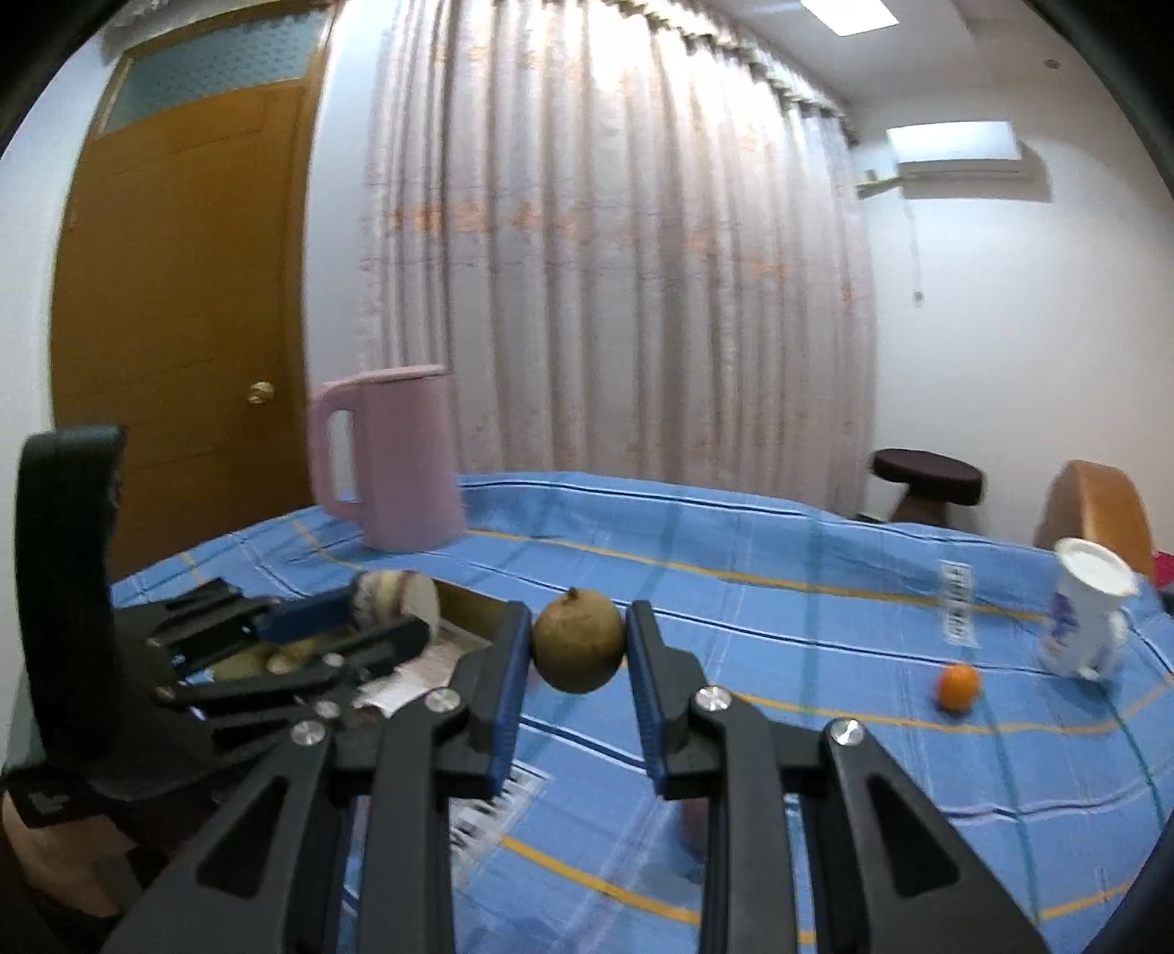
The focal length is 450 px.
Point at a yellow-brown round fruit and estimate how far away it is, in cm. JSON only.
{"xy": [577, 647], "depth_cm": 10.8}
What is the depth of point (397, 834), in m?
0.045
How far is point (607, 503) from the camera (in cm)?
51.5
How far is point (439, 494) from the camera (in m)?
0.521
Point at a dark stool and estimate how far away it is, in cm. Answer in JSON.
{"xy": [935, 478], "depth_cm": 148.0}
